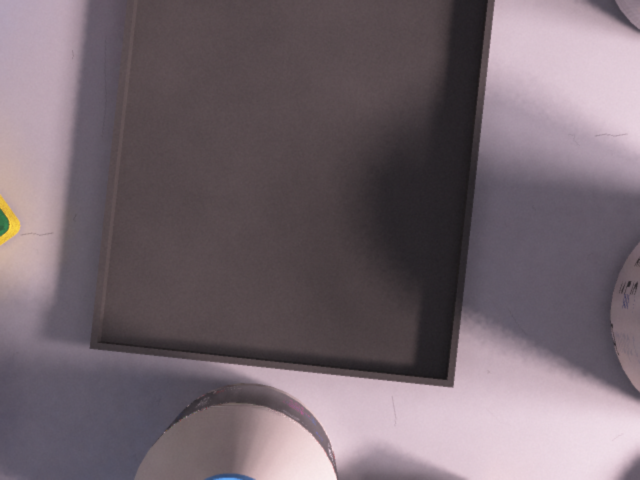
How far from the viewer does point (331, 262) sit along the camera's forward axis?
0.765m

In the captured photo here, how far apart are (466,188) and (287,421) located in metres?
0.146

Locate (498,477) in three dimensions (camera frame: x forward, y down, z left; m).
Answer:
(0.768, 0.079, -0.060)

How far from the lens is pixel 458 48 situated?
0.766 meters

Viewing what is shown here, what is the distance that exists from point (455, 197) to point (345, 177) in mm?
37

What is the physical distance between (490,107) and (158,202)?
0.378 ft

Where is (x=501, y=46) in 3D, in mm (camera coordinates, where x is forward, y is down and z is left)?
(769, -65, -61)

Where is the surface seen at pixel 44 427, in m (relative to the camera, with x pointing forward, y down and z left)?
(0.767, 0.063, 0.092)

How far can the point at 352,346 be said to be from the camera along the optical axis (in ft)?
2.509

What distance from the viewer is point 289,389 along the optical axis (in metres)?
0.767

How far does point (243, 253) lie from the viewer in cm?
76.5

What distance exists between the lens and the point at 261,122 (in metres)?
0.765

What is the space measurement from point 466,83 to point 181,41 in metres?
0.096

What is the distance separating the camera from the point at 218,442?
2.057 ft

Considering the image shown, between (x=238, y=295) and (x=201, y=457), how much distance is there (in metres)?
0.148

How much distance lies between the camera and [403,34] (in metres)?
0.766

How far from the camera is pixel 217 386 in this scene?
30.21 inches

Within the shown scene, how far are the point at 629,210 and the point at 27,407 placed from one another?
21.2 centimetres
